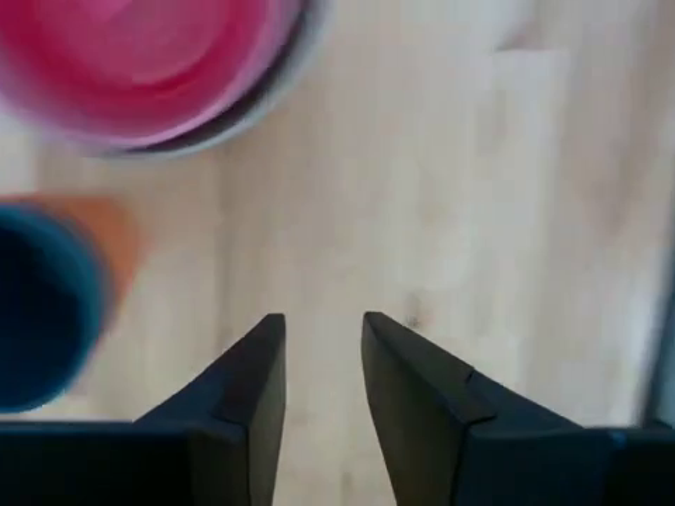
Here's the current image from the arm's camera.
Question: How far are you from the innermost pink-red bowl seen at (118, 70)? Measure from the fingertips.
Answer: 0.197 meters.

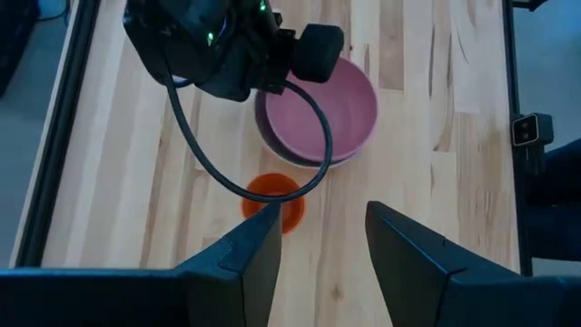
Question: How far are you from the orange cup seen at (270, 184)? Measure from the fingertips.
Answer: 0.267 meters.

